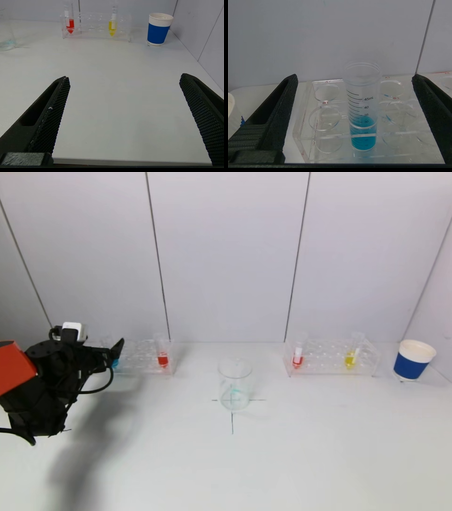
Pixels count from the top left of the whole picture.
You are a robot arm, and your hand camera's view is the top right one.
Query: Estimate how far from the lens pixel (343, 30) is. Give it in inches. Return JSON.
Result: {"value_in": 10.1}
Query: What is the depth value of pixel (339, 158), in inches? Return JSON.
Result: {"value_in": 7.6}
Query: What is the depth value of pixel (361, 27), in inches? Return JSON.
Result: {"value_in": 9.9}
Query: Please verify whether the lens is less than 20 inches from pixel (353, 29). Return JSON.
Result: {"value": true}
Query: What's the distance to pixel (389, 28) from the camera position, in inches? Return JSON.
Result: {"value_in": 10.0}
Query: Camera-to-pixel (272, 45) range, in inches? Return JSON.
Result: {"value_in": 10.9}
